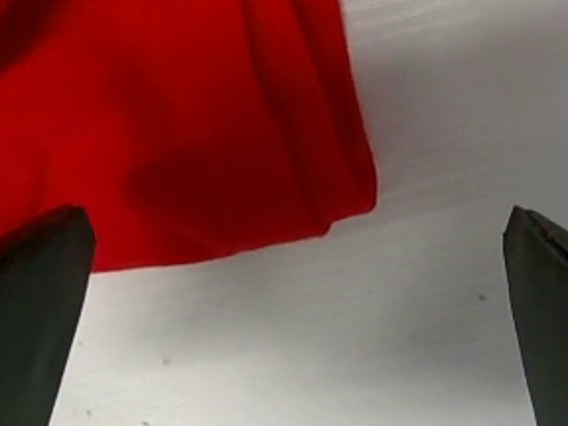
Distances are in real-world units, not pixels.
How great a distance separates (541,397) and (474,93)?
0.06 meters

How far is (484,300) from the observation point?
0.18 meters

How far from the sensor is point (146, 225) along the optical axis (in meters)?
0.19

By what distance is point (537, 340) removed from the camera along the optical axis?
5.06 inches

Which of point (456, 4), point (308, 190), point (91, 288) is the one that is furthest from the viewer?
point (91, 288)

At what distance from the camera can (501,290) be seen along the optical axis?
17.8 cm

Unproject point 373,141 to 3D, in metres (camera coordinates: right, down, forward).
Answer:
(0.020, -0.016, 0.166)

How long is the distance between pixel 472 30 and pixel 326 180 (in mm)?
45

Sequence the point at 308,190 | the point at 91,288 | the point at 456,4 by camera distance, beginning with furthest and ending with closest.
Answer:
the point at 91,288
the point at 308,190
the point at 456,4

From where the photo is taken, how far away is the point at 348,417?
8.13 inches

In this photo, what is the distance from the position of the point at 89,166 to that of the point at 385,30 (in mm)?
77

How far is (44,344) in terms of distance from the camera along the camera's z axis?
0.13 m

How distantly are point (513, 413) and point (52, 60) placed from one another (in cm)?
13.9

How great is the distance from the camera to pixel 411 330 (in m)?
0.19

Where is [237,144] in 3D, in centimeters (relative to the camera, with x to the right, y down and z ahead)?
(-1.0, -1.5, 17.0)

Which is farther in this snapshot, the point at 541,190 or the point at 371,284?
the point at 371,284

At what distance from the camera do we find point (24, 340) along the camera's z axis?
122 mm

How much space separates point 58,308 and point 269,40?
0.07 metres

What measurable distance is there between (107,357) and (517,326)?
0.12m

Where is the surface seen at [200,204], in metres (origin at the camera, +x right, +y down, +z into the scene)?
(-0.019, -0.002, 0.179)

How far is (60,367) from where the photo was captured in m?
0.14

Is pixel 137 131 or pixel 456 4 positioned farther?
pixel 137 131

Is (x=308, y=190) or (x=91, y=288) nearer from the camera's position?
(x=308, y=190)
